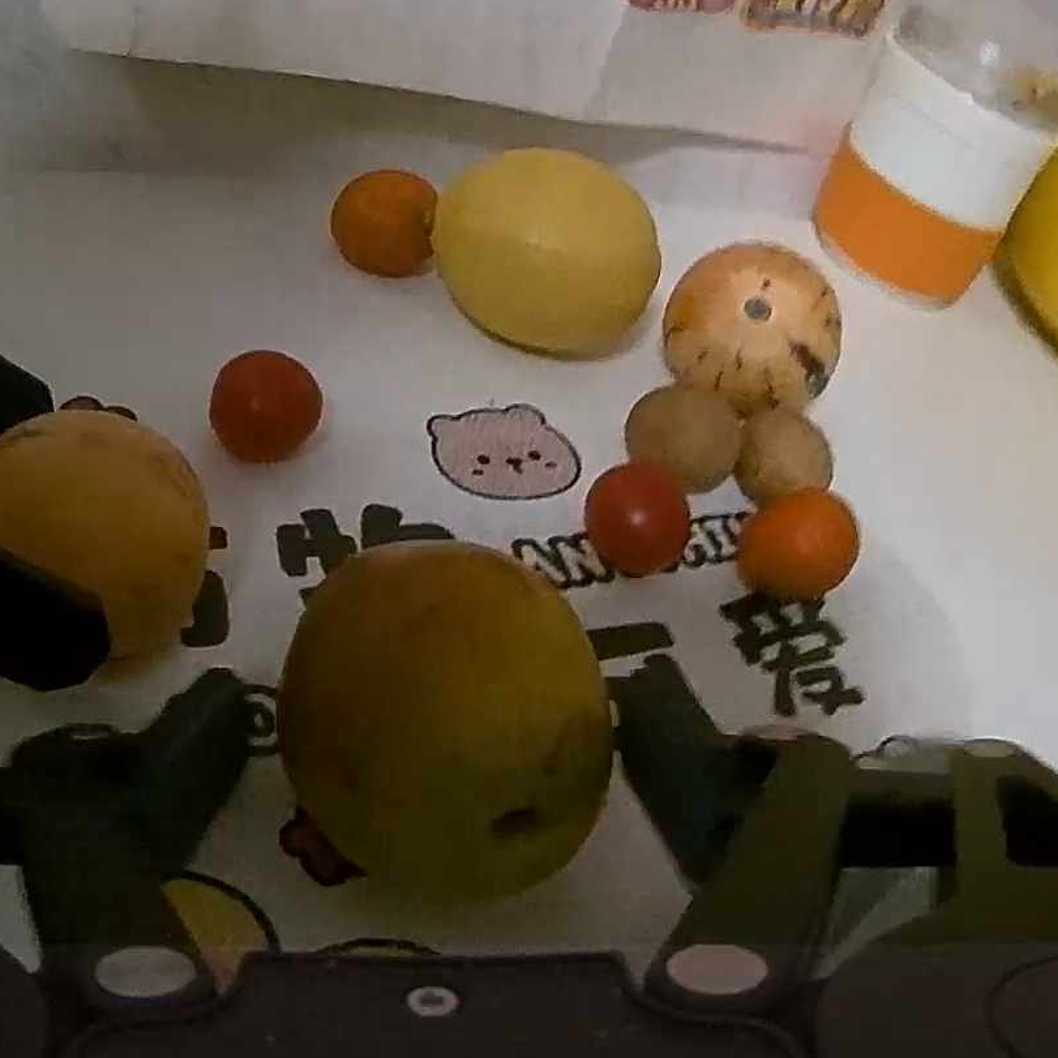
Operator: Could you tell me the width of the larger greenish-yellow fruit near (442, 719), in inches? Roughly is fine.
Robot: 2 inches
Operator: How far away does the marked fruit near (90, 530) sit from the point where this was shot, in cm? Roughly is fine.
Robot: 16 centimetres
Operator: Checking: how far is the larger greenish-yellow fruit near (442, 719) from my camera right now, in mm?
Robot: 117 millimetres
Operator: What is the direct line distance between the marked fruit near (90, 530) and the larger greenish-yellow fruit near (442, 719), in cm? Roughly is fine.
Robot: 7 centimetres
